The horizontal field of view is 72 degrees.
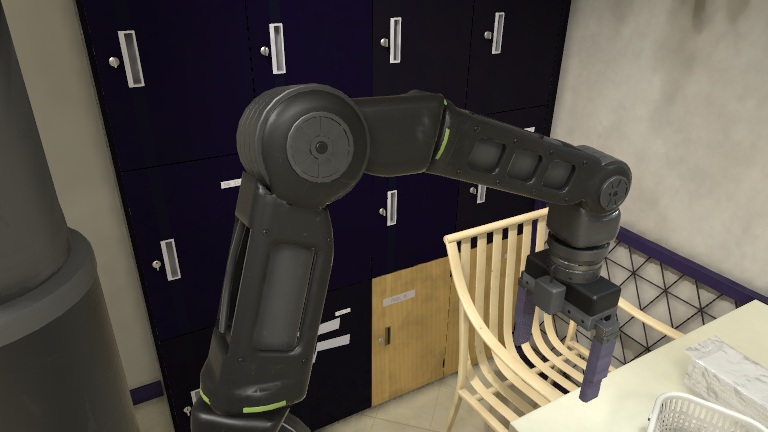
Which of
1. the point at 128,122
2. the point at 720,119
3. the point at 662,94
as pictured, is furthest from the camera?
the point at 662,94

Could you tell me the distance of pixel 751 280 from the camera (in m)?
1.345

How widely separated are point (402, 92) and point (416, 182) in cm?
29.0

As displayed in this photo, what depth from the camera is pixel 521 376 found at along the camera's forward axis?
1.207m

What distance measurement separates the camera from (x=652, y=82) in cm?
146.6

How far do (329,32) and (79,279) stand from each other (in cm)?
127.0

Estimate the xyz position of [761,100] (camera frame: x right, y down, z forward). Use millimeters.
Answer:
(887, -272, 1239)

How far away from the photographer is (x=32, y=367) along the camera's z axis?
11.2 cm

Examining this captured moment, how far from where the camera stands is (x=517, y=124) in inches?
68.45

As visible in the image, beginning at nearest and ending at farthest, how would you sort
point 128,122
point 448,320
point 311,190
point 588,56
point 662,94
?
point 311,190 < point 128,122 < point 662,94 < point 588,56 < point 448,320

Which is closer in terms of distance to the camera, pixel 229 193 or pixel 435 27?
pixel 229 193

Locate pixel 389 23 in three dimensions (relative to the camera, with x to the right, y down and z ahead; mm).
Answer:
(14, -500, 1369)

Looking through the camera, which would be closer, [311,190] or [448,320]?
[311,190]

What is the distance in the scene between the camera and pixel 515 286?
81.99 inches

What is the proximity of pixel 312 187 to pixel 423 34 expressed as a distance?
3.752 ft

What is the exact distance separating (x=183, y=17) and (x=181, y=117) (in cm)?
21.7

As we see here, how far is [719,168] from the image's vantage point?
4.449 ft

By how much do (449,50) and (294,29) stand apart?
465 millimetres

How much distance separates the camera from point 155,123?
1.183 metres

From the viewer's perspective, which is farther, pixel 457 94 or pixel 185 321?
pixel 457 94

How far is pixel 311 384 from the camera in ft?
5.720

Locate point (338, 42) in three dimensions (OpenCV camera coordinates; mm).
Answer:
(-114, -435, 1321)

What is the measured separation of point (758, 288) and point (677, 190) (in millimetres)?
316
